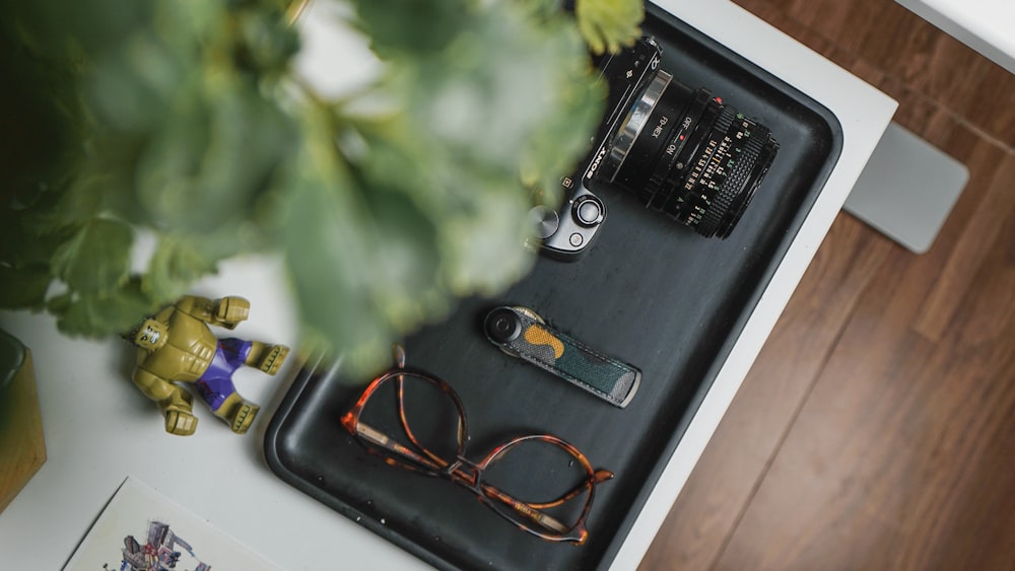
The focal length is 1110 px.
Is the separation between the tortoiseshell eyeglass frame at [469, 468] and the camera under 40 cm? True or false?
false

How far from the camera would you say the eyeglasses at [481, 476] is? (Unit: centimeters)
59.2 cm

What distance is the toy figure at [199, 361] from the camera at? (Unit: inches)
21.4 in

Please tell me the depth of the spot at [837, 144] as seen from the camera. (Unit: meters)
0.594 m

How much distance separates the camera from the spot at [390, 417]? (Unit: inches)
23.5 in

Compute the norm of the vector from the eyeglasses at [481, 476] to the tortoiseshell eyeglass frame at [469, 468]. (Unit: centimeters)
1.0 cm

